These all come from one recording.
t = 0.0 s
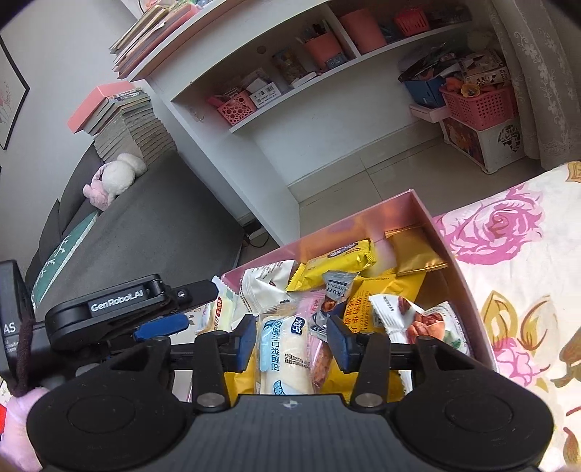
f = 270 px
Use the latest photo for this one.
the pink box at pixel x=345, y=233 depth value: 28.9 cm
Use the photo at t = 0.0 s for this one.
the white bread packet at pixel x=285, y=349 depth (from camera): 19.4 cm
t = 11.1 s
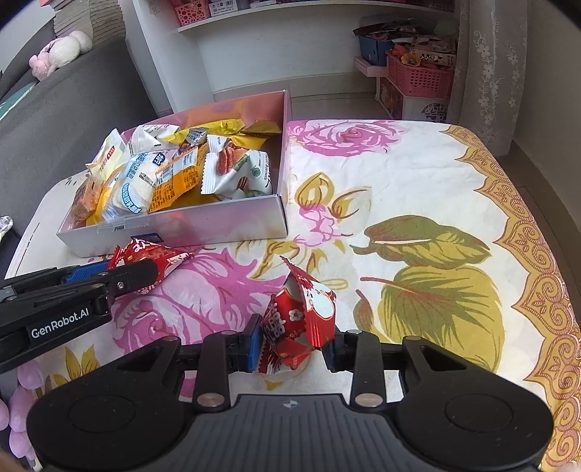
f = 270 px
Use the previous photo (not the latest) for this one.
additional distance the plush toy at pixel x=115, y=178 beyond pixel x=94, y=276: 16.3 cm
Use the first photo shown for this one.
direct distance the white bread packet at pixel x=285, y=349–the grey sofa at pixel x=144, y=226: 64.6 cm
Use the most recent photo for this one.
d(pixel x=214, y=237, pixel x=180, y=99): 72.7 cm
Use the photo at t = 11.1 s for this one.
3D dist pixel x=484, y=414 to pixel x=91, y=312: 15.0 cm
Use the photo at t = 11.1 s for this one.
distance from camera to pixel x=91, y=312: 9.9 cm
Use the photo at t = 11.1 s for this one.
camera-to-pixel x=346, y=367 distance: 9.7 cm
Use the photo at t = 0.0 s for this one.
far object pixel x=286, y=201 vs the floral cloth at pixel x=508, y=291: pixel x=286, y=201
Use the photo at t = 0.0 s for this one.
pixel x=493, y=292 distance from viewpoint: 17.6 cm
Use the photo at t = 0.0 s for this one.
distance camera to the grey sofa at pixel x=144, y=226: 67.1 cm
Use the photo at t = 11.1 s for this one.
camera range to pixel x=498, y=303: 16.2 cm
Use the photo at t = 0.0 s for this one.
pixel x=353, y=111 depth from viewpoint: 92.5 cm
